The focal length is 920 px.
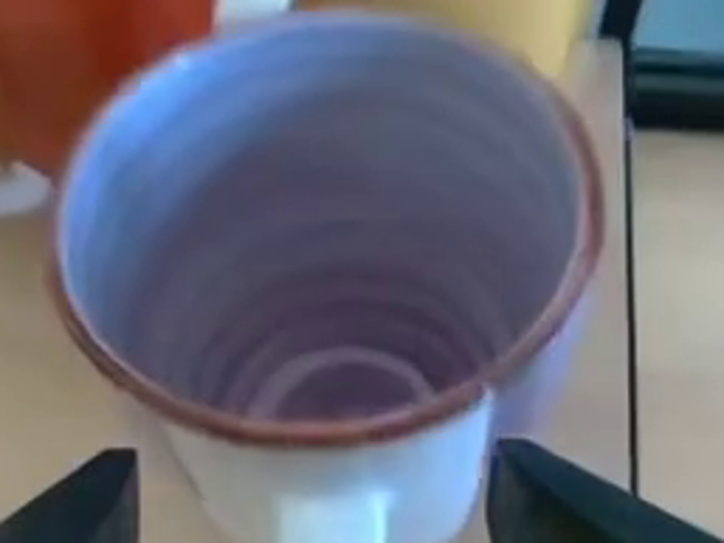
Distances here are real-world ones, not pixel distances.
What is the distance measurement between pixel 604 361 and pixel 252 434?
150mm

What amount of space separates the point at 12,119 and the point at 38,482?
94 millimetres

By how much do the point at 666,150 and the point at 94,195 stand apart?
0.241 meters

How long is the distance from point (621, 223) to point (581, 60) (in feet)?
0.189

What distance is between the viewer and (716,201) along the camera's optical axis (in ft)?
1.057

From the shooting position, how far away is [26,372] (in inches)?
9.70

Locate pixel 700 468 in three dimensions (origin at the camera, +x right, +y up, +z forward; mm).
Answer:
(93, -55, 269)

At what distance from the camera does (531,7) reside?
8.82 inches

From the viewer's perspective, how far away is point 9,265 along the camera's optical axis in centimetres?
26.7

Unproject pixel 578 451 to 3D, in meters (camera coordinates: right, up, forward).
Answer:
(0.052, -0.044, 0.232)

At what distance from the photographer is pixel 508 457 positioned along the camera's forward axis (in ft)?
0.343

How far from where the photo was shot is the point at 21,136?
9.15 inches

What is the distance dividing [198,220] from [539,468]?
88 mm

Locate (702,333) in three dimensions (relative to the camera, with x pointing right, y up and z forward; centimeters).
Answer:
(10.1, -1.9, 29.4)

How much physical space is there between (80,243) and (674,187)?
23.8 centimetres

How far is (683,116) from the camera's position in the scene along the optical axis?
339 mm

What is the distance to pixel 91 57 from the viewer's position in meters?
0.215

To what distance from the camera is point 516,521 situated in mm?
100
